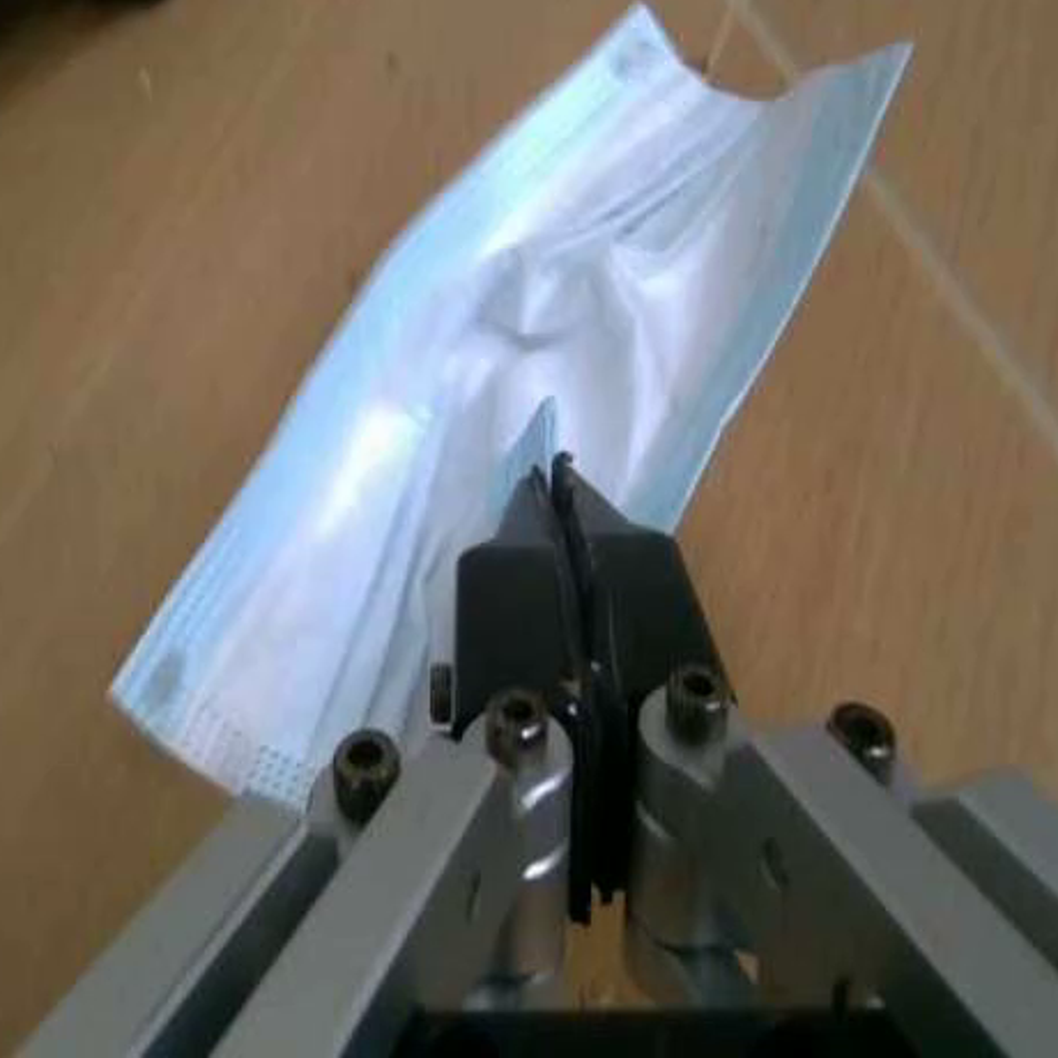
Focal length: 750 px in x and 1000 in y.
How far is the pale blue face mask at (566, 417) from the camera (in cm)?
16.6
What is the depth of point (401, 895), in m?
0.065
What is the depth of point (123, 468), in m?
0.205
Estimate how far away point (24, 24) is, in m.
0.318
